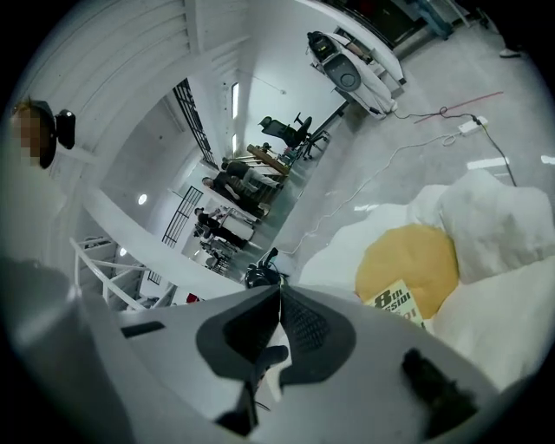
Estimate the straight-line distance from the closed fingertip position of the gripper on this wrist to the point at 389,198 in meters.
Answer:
1.058

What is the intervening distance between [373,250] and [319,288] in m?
0.283

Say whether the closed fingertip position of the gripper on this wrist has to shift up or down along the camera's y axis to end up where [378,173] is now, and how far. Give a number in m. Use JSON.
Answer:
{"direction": "up", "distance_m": 0.480}

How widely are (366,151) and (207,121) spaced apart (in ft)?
12.717

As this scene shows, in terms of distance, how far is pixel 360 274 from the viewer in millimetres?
484

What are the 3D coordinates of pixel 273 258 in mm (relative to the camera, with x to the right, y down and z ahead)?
(-76, 395, 1324)

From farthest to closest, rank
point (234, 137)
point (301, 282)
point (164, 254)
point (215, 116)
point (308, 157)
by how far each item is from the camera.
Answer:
point (234, 137) → point (215, 116) → point (308, 157) → point (164, 254) → point (301, 282)

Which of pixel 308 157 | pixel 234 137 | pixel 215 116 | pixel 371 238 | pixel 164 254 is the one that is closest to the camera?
pixel 371 238

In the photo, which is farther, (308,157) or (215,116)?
(215,116)

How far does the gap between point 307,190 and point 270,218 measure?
1.419m

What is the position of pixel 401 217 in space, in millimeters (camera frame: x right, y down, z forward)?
(535, -15, 465)

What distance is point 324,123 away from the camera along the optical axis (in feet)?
9.091

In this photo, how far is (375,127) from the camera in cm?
134.4

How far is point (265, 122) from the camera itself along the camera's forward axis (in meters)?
2.249

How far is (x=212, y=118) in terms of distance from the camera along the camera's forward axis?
9.115 ft

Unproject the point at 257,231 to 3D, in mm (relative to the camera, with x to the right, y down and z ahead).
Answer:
(-547, 272, 3097)

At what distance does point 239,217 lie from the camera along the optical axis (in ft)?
11.212

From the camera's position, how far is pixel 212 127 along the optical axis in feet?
9.970

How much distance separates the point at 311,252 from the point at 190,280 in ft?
4.201

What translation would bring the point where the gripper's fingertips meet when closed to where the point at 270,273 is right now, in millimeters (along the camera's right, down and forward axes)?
(-93, 483, 1165)

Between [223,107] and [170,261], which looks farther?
[223,107]

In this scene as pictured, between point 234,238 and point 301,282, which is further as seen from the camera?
point 234,238

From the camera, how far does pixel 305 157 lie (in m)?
2.525

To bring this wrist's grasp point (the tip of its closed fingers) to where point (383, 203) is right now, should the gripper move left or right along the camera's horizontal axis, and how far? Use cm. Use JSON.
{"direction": "right", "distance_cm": 75.3}

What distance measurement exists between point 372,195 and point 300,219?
83.2 cm

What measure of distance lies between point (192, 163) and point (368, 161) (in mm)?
8229

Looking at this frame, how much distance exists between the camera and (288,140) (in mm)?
2238
